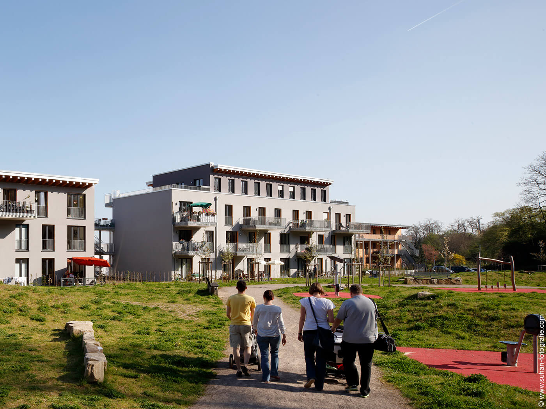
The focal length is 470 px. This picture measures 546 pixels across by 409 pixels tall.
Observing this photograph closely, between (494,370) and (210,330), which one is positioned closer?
(494,370)

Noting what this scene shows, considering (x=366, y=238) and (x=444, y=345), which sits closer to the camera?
(x=444, y=345)

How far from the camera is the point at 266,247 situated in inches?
1930

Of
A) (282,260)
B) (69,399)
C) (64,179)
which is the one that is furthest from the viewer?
(282,260)

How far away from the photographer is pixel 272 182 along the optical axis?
170 feet

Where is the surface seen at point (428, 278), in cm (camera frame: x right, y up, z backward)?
(1306, -620, -3950)

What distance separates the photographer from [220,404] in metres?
7.48

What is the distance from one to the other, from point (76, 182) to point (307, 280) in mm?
19703

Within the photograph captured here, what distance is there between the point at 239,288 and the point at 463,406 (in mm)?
4315

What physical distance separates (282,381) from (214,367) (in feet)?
6.36

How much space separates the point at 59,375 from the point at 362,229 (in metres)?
50.4

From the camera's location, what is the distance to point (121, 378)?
8.74 m

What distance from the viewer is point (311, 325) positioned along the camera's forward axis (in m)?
8.10

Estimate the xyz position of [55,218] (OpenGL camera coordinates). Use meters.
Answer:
(-16.76, -1.07, -36.38)

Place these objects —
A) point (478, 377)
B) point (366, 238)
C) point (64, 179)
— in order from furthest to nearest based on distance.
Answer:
point (366, 238) > point (64, 179) > point (478, 377)

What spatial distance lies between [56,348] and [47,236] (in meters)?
28.0

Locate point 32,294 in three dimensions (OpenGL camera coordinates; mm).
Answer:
(-9196, -3438, -18016)

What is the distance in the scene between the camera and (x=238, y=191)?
48.9 metres

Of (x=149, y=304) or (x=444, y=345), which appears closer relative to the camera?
(x=444, y=345)

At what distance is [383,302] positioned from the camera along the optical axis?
2052 centimetres

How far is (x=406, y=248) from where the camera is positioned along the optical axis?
73.2 metres

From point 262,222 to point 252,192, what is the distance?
3.93 meters

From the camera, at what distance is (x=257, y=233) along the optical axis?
153 ft
